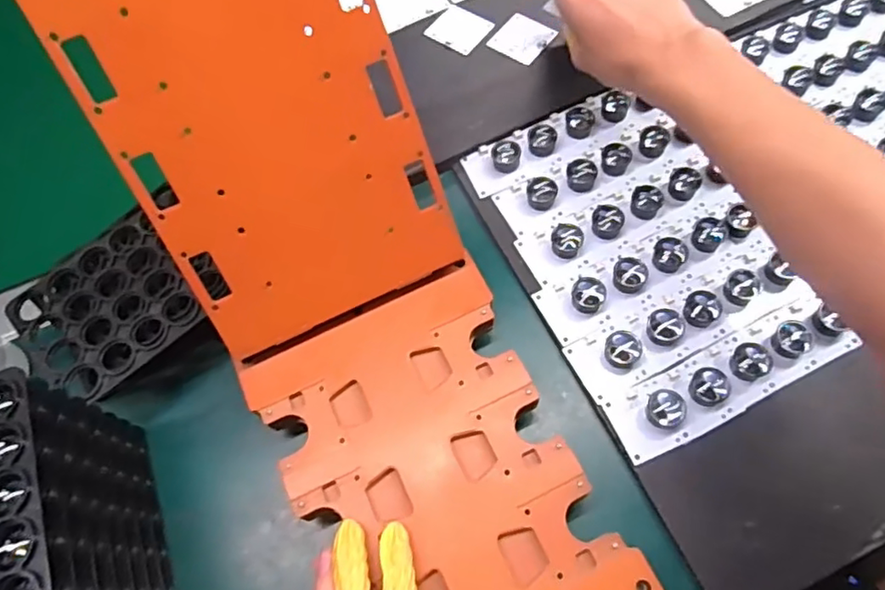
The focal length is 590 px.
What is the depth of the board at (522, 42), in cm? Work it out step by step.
Edge pixels: (485, 43), (558, 31)
Physical size ≈ 6.4 cm
Size in pixels = sqrt((558 - 485)^2 + (43 - 31)^2) = 74 px
Distance from the camera = focal length * physical size / size in pixels = 590 * 6.4 / 74 = 51.0 cm
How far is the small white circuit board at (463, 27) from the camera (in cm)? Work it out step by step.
Edge pixels: (436, 17), (482, 41)
Physical size ≈ 4.6 cm
Size in pixels = sqrt((482 - 436)^2 + (41 - 17)^2) = 52 px
Distance from the camera = focal length * physical size / size in pixels = 590 * 4.6 / 52 = 52.2 cm
